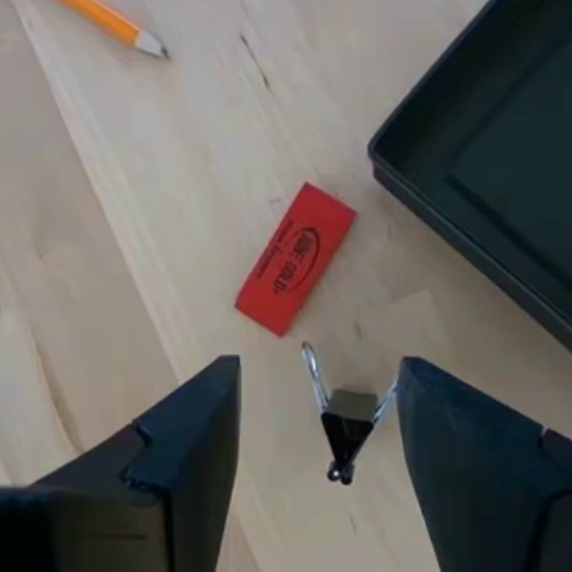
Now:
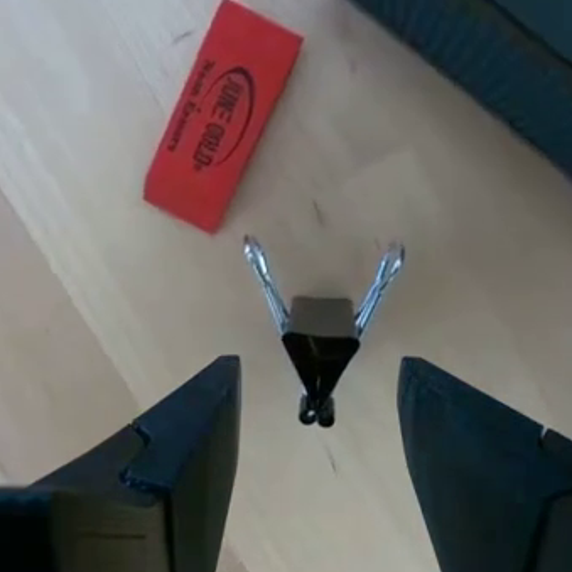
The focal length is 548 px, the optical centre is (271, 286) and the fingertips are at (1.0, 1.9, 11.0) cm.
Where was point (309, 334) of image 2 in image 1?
[341, 416]
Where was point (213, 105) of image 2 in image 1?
[291, 250]
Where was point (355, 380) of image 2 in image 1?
[375, 461]
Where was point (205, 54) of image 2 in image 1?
[288, 216]
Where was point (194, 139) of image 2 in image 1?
[276, 271]
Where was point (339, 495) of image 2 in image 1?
[356, 547]
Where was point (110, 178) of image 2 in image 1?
[213, 290]
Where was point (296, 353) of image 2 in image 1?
[331, 430]
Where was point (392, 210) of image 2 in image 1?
[411, 334]
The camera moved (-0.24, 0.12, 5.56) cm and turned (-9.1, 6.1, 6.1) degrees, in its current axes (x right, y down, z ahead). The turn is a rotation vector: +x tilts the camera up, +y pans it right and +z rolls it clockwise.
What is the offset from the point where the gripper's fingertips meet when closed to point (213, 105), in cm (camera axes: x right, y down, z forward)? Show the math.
Match in image 1: (291, 250)
Lens distortion: small
Corrected for the turn = (291, 250) rotated by (9.1, -6.1, -6.1) degrees = (224, 162)
Parallax in y = 162 - 105 = 57 px
Pixels from centre = 162 - 286 = -124 px
Depth = (focal length · move down - pixels from centre · move ahead) / parallax = (548 · 0.12 - (-124) · 5.56) / 57 = (65.76 - (-689.44)) / 57 = 755.2 / 57 = 13.2 cm
Right of the camera = (x - centre x) · depth / focal length = (213 - 271) · 13.2 / 548 = -1.4 cm
Down from the camera = (y - centre y) · depth / focal length = (105 - 286) · 13.2 / 548 = -4.4 cm
From the fingertips = (right, down, depth) - fingertips = (-1.4, -4.4, 13.2) - (1.0, 1.9, 11.0) = (-2.4, -6.3, 2.2) cm
Between the fingers? no
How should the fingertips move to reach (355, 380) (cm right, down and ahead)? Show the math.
Match in image 1: (375, 461)
Lens distortion: small
Corrected for the turn = (375, 461) rotated by (9.1, -6.1, -6.1) degrees = (325, 359)
Parallax in x = 325 - 355 = -30 px
Pixels from centre = 325 - 271 = 54 px
Depth = (focal length · move right - pixels from centre · move ahead) / parallax = (548 · (-0.24) - 54 · 5.56) / (-30) = (-131.52 - 300.24) / (-30) = -431.76 / (-30) = 14.4 cm
Right of the camera = (x - centre x) · depth / focal length = (355 - 271) · 14.4 / 548 = 2.2 cm
Down from the camera = (y - centre y) · depth / focal length = (380 - 286) · 14.4 / 548 = 2.5 cm
From the fingertips = (right, down, depth) - fingertips = (2.2, 2.5, 14.4) - (1.0, 1.9, 11.0) = (1.2, 0.6, 3.4) cm
Between the fingers? no
